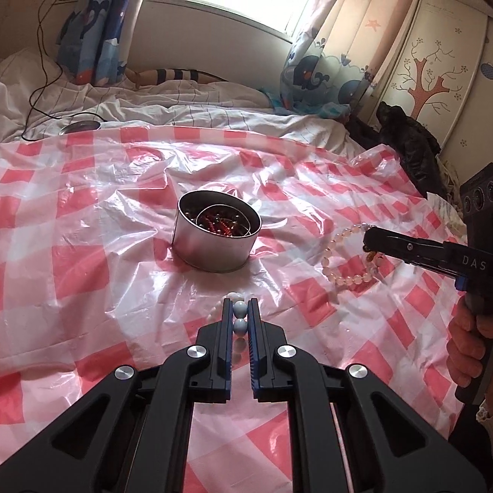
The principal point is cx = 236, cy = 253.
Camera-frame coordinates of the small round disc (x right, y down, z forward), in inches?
[-13.8, -10.7, 15.2]
